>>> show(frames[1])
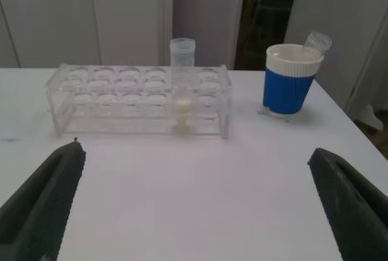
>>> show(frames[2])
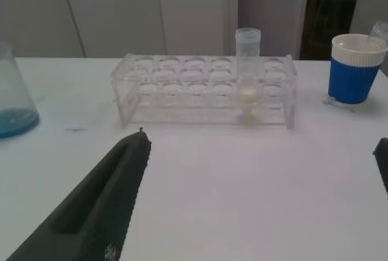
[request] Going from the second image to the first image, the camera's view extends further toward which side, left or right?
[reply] right
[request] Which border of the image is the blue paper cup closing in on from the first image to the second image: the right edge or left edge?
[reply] right edge
